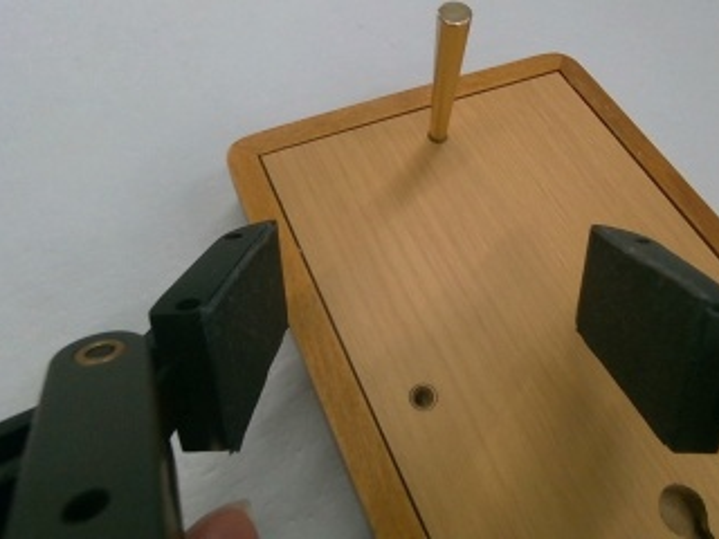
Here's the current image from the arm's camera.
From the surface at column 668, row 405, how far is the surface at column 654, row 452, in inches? 1.1 inches.
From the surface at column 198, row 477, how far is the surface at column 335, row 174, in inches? 3.3 inches.
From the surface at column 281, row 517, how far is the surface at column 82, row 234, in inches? 3.9 inches.
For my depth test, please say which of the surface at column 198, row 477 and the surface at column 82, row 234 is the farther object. The surface at column 82, row 234.
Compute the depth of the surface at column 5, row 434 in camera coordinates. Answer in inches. 2.5 inches.
